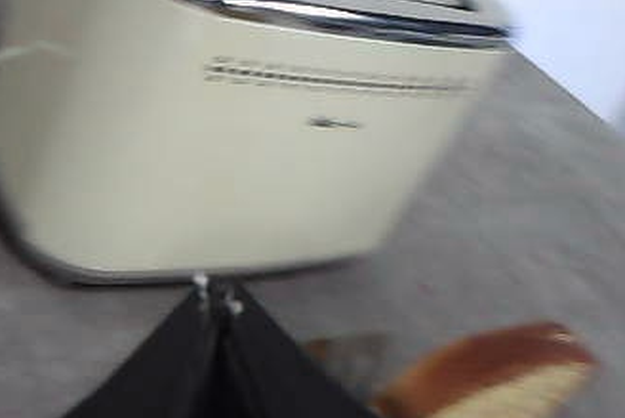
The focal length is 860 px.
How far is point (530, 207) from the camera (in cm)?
71.7
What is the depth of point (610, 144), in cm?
90.9
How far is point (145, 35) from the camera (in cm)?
35.0
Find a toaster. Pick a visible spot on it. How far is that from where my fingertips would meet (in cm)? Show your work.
Where the fingertips would meet: at (217, 307), depth ≈ 13.3 cm
Toaster: at (235, 69), depth ≈ 36.5 cm
Ahead = object depth − fingertip depth = 36.5 − 13.3 = 23.2 cm
Right of the fingertips ≈ 0.7 cm
Down from the fingertips ≈ -5.4 cm
Total distance = √(ahead² + right² + down²) = √(23.2² + 0.7² + (-5.4)²) = 23.8 cm
